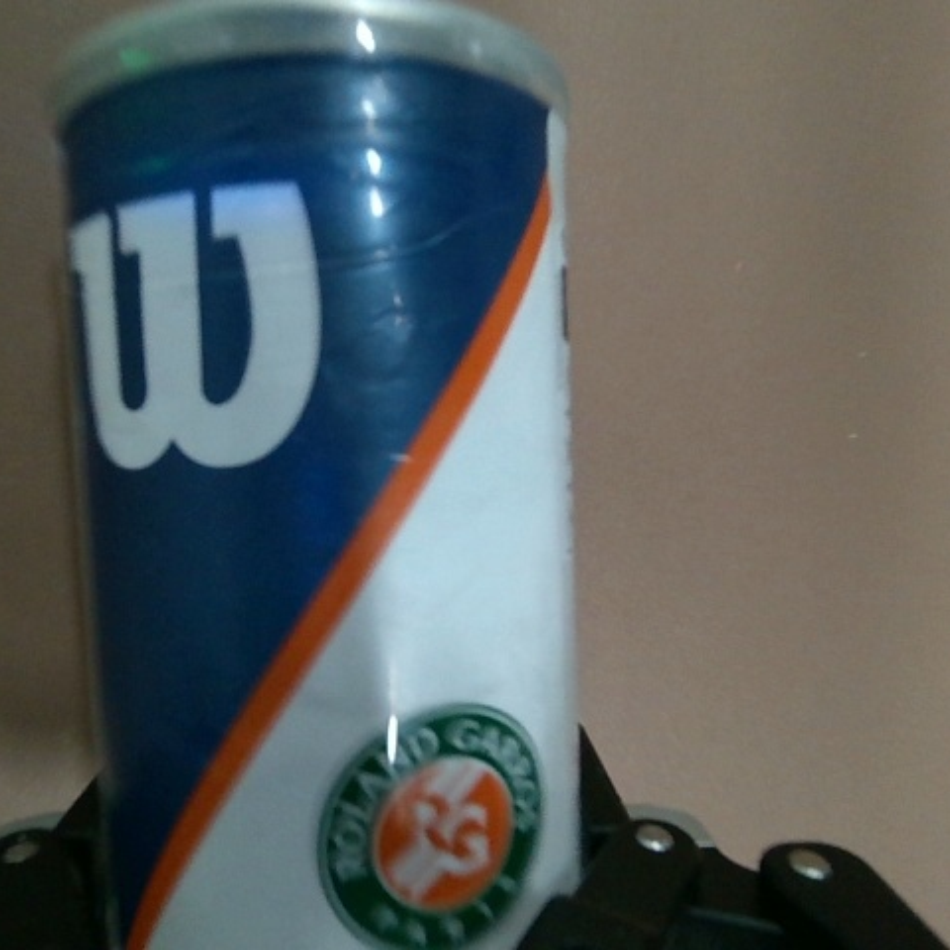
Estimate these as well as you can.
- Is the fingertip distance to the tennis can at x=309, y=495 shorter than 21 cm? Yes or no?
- yes
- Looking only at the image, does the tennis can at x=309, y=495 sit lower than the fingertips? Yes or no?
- no
